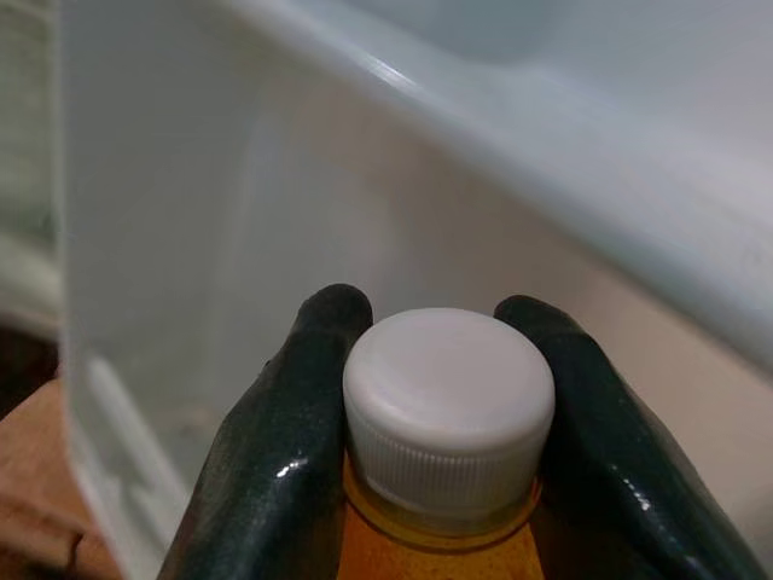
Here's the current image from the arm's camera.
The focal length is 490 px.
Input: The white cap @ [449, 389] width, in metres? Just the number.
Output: 0.025
